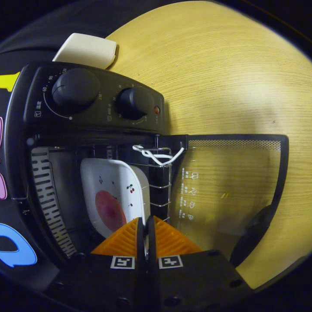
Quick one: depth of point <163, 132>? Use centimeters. 17.8 centimeters.
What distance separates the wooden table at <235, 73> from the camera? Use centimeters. 13.7 centimeters.
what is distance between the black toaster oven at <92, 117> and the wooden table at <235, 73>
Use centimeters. 18.6 centimeters.
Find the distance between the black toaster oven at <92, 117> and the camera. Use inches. 3.9 inches.
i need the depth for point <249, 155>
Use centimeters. 14.6 centimeters.
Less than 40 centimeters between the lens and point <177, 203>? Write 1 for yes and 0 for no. 1
